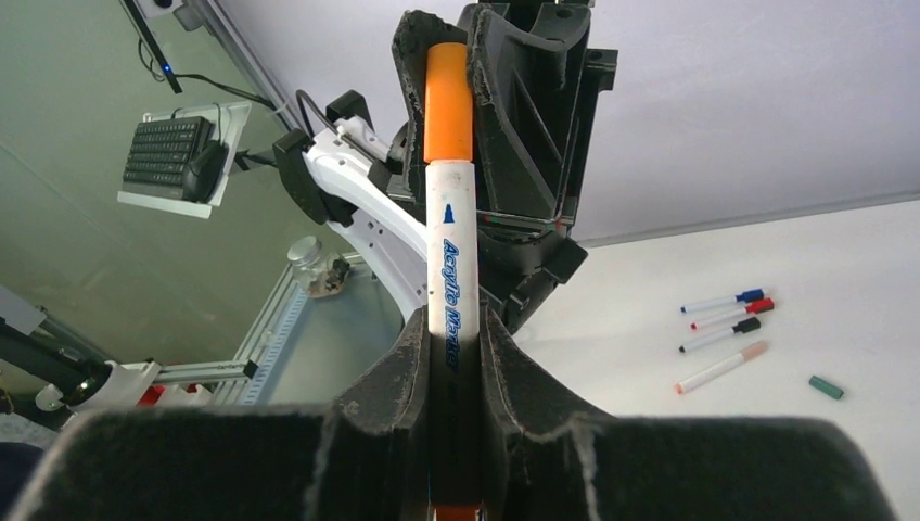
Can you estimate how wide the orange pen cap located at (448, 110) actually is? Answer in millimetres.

12mm

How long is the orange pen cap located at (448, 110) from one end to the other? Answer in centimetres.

3.1cm

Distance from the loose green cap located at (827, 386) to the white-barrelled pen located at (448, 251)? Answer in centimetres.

59.0cm

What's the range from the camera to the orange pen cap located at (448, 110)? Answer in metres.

0.122m

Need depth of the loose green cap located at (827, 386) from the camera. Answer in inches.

20.4in

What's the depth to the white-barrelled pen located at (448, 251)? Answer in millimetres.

118mm

